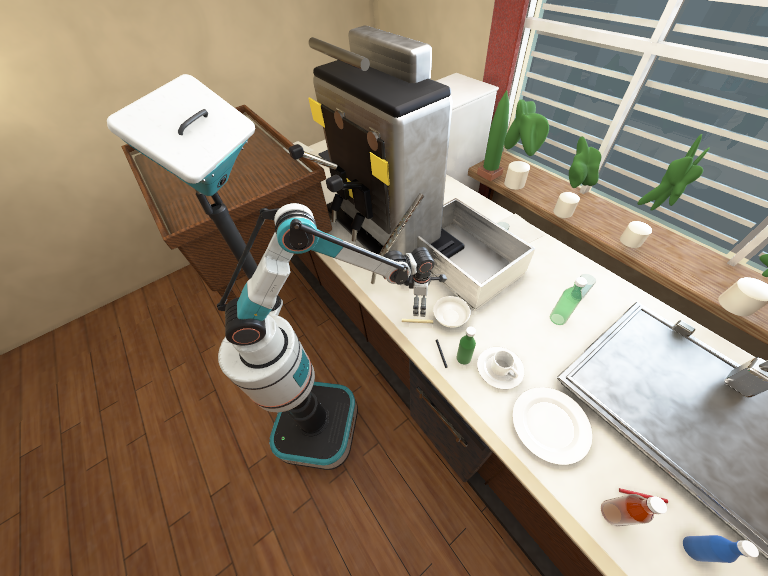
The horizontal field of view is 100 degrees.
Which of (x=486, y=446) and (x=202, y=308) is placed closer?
(x=486, y=446)

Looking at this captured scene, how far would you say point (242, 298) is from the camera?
101.7 cm

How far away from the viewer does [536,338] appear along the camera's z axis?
136.6 centimetres

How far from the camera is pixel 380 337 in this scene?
2071mm

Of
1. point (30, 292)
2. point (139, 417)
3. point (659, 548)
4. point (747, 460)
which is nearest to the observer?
point (659, 548)

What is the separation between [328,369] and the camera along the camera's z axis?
2.362 m

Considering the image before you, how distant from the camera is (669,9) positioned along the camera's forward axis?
4.384ft

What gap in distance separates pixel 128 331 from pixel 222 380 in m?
1.053

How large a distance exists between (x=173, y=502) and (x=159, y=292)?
5.885 feet

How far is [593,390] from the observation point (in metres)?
1.168

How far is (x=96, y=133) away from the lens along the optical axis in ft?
7.167

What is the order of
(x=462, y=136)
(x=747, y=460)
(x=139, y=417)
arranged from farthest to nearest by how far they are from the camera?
(x=139, y=417)
(x=462, y=136)
(x=747, y=460)

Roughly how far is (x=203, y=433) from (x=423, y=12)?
3.329 metres

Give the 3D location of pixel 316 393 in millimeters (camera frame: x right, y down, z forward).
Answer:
(-426, 666, 2050)

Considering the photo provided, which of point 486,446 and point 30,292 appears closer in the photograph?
point 486,446

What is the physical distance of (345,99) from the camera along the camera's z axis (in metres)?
1.248

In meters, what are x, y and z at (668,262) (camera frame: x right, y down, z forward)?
(1.440, -0.129, 1.644)

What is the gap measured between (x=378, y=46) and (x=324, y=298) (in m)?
1.846

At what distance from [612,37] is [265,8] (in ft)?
7.335

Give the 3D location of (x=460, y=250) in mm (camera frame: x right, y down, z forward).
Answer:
(394, -193, 1673)

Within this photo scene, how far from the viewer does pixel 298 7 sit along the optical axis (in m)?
2.435

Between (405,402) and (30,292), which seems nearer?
(405,402)

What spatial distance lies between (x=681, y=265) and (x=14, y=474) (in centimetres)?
407.6
